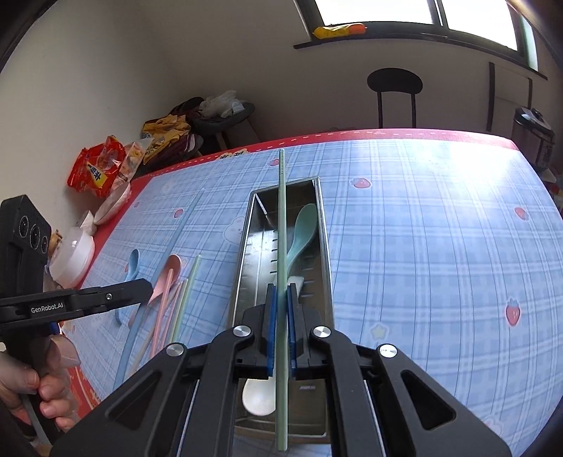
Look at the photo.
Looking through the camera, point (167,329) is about 24.0cm away.
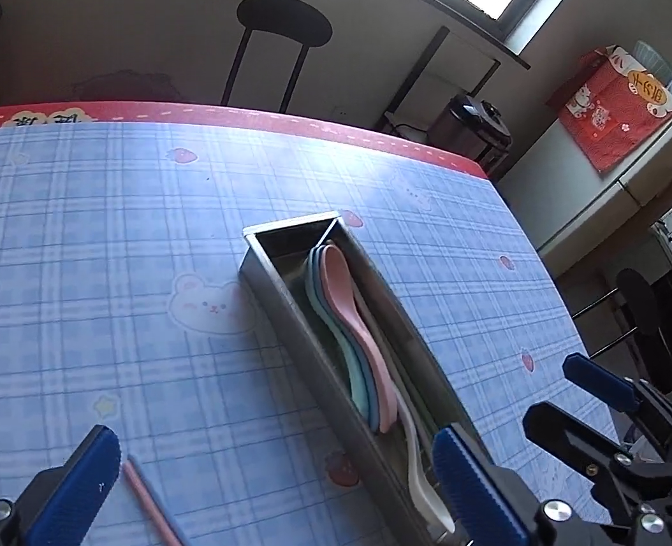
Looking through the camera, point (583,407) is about 45.3cm away.
